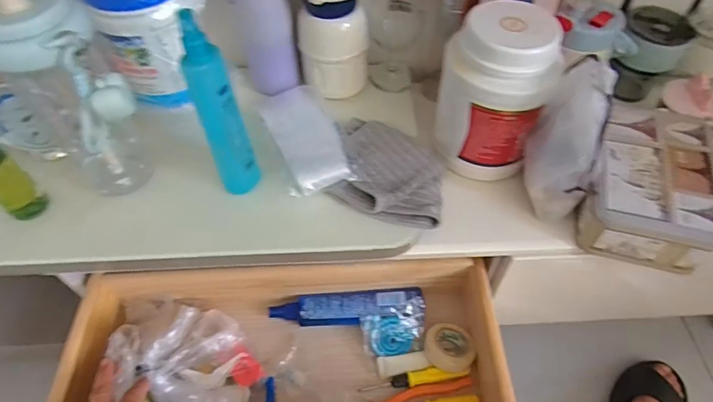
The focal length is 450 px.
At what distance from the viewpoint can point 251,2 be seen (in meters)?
0.537

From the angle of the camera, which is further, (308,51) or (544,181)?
(308,51)

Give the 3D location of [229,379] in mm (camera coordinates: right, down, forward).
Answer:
(-152, 216, 552)

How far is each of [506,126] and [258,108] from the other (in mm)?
313

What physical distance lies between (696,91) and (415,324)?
468 mm

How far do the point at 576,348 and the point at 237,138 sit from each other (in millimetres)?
779

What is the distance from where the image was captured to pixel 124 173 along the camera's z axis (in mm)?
536

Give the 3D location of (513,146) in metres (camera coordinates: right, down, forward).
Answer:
(0.185, -0.064, 0.517)

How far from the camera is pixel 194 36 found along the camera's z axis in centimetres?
38.2

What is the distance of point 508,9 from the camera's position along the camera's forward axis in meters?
0.461

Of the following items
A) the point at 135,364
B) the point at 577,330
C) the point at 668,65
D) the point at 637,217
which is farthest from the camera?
the point at 577,330

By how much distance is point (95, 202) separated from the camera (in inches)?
21.32

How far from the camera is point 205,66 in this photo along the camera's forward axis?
0.400 meters

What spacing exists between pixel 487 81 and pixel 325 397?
1.360 feet

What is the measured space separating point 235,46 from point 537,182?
1.366ft

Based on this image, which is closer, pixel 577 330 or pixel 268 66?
pixel 268 66

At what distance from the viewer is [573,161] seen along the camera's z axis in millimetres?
444

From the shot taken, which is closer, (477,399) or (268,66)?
(477,399)

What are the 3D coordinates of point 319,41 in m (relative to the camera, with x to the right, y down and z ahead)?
(-0.046, -0.201, 0.567)

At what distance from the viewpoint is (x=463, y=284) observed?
62.2cm

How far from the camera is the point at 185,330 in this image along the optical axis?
0.556m

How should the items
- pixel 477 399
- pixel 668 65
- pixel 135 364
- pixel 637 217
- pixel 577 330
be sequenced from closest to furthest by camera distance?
1. pixel 637 217
2. pixel 135 364
3. pixel 477 399
4. pixel 668 65
5. pixel 577 330

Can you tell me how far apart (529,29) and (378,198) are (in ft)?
0.759
